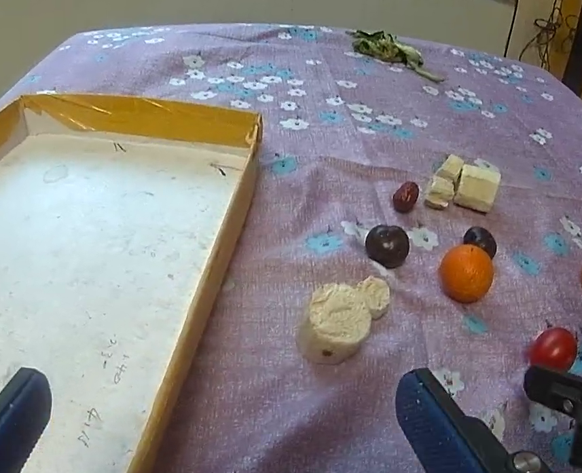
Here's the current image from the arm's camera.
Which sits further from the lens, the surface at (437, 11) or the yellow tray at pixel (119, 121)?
the surface at (437, 11)
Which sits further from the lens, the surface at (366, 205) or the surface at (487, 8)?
the surface at (487, 8)
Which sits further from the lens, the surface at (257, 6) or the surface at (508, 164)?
the surface at (257, 6)
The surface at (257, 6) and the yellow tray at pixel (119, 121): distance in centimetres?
about 103.1 cm
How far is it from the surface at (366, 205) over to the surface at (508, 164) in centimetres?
about 19.8 cm
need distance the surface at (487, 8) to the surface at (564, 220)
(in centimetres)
about 125.0 cm
